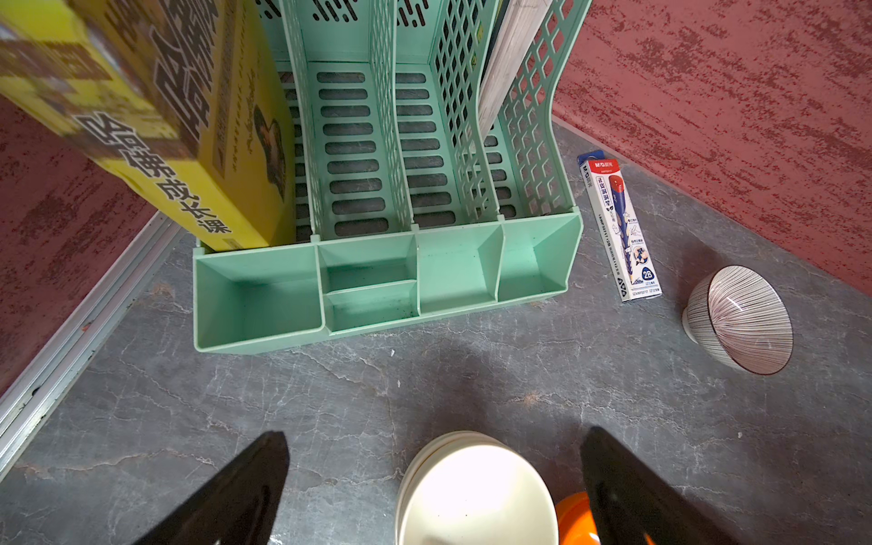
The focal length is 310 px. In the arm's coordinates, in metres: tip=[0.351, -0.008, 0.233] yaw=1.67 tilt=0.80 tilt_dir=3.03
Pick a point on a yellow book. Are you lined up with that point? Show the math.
Yellow book: pixel (156, 118)
Where the gripper would land if lowered vertically: (387, 395)
Offset right in the picture ≈ -0.104 m
Offset up in the picture ≈ 0.105 m
Picture right, in the arm's axes = (cos(yaw), sin(yaw)) = (cos(1.67), sin(1.67)) = (-0.099, 0.995)
Picture up, in the arm's axes = (-sin(yaw), cos(yaw)) = (-0.995, -0.099)
Move = offset right × picture right + offset up × picture up = -0.104 × (-0.099, 0.995) + 0.105 × (-0.995, -0.099) = (-0.094, -0.114) m
Target = tip + move = (0.351, -0.008) + (-0.094, -0.114) = (0.257, -0.122) m
Distance to move = √((-0.094)² + (-0.114)²) = 0.148 m
Lined up (within 0.02 m)? 0.148 ≥ 0.02, so no
